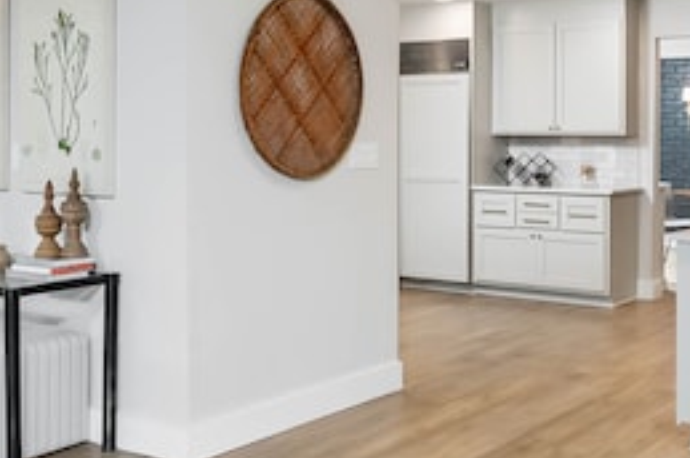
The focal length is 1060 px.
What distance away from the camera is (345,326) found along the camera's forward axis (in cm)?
485

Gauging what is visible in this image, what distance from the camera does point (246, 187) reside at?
14.2 ft

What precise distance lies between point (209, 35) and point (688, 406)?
2.36 metres

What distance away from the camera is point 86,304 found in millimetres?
4429

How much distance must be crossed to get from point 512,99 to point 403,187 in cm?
112

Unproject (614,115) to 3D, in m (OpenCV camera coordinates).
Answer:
(2.01, -0.84, 7.69)

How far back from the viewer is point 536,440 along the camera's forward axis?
4.33 meters

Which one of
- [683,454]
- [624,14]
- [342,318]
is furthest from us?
[624,14]

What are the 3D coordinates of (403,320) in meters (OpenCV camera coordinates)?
(0.40, 0.61, 7.11)

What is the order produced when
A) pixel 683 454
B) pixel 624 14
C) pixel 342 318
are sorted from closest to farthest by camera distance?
pixel 683 454 < pixel 342 318 < pixel 624 14

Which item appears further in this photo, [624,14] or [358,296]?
[624,14]

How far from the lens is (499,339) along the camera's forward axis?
645cm

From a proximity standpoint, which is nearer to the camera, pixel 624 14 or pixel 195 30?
pixel 195 30

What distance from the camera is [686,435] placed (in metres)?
4.29

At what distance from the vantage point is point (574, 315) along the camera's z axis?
7242 mm

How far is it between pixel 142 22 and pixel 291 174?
34.0 inches

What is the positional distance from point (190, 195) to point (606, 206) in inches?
161

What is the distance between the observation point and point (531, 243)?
780cm

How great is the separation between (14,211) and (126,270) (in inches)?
29.6

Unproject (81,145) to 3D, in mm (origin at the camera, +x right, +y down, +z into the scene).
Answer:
(-1064, -348, 4401)

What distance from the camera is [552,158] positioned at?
27.4 ft

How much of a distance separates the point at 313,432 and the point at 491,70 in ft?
14.7

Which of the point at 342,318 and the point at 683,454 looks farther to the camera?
the point at 342,318
